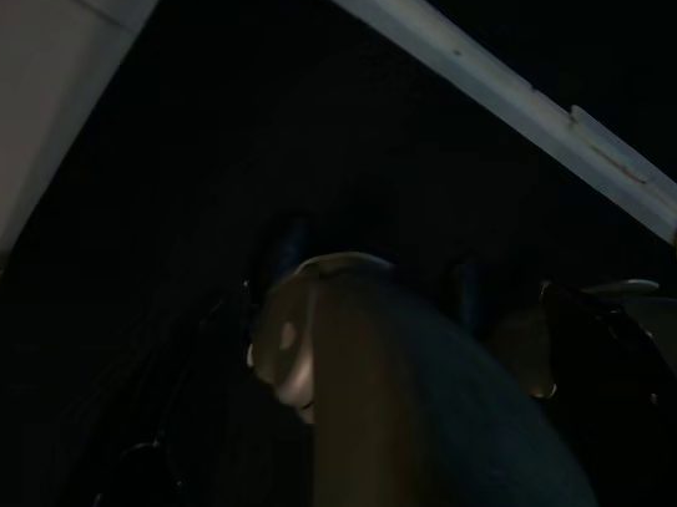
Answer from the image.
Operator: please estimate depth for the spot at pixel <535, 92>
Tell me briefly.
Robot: The spot at pixel <535, 92> sits 27 in from the camera.
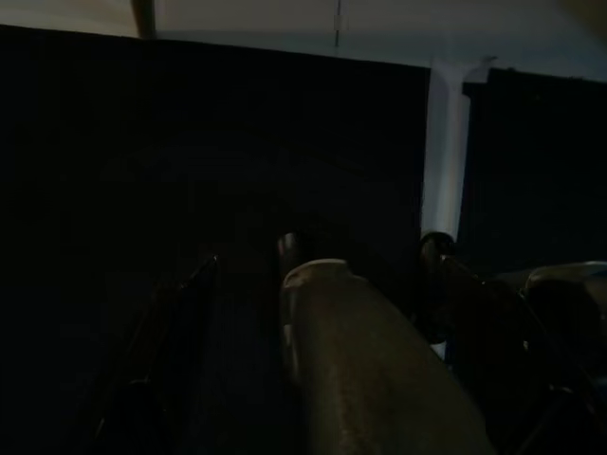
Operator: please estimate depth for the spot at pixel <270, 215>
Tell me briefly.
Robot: The spot at pixel <270, 215> sits 25 in from the camera.
